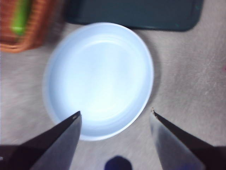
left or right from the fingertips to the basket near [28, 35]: left
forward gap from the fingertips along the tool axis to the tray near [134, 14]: 21.7 centimetres
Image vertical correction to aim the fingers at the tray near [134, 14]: up
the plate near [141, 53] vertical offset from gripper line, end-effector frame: up: 2.5 centimetres
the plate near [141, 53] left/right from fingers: right: 4.2 centimetres
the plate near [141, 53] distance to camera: 26.4 centimetres
